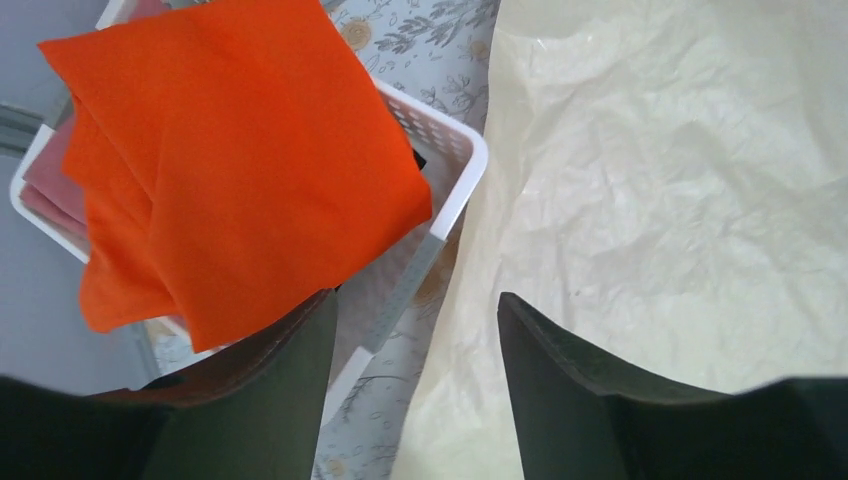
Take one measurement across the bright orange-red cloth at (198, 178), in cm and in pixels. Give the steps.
Real size ≈ 21.8 cm
Edge pixels: (85, 205), (402, 130)
Size in the image = √((402 - 85)² + (205 - 130)²) = 326 px
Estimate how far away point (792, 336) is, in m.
0.285
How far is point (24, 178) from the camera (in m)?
0.304
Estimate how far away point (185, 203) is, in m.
0.241
